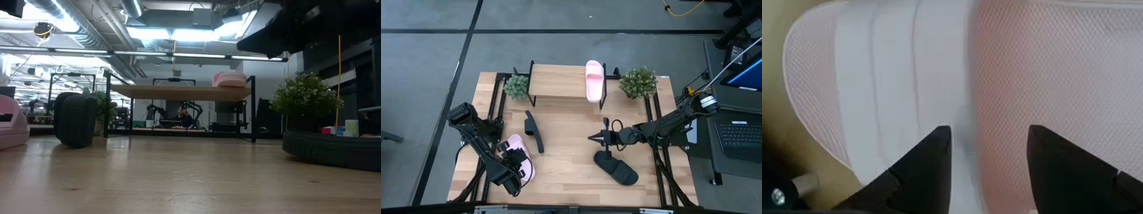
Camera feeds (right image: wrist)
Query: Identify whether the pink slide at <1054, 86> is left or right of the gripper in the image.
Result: My answer: right.
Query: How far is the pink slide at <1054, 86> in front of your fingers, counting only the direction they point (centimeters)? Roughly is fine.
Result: Around 4 centimeters to go.
